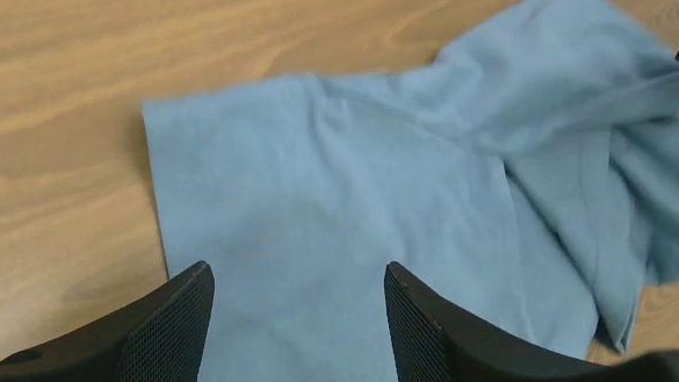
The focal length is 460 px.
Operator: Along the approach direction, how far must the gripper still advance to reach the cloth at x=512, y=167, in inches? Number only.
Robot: 5.7
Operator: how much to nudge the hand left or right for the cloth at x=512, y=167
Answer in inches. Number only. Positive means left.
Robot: -5.6
